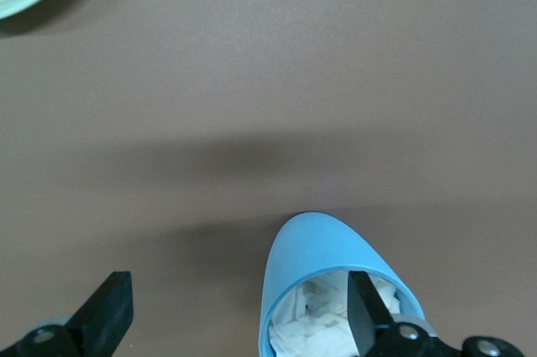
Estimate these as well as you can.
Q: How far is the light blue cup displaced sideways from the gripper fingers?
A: Right by 0.038 m
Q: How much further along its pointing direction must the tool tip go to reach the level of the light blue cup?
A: About 0.035 m
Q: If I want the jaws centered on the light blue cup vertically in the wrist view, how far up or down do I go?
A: Up by 0.003 m
